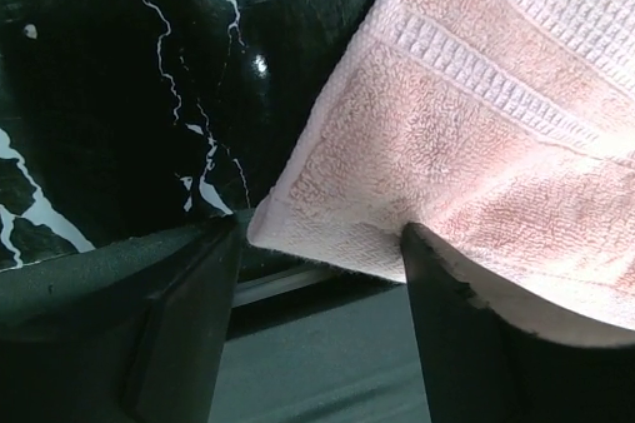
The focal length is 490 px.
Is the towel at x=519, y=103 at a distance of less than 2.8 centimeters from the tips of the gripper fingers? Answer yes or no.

no

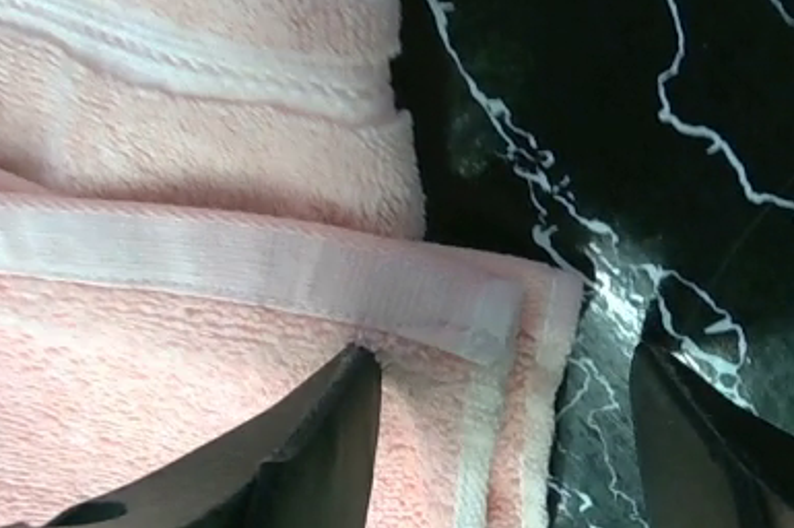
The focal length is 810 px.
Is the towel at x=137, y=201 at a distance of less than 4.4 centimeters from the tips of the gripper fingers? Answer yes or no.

no

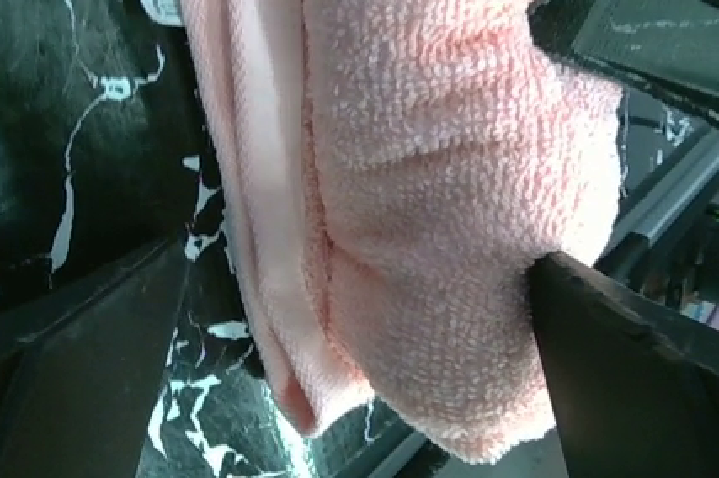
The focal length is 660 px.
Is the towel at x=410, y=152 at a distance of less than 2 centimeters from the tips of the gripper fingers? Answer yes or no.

no

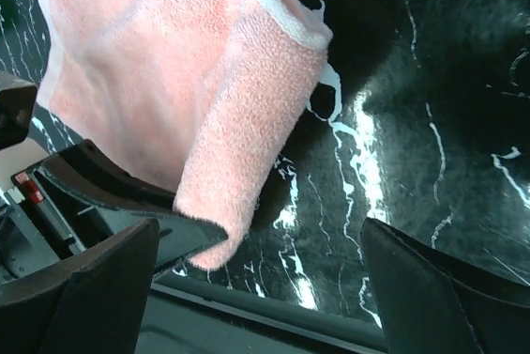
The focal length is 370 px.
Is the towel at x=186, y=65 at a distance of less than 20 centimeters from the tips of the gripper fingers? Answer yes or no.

yes

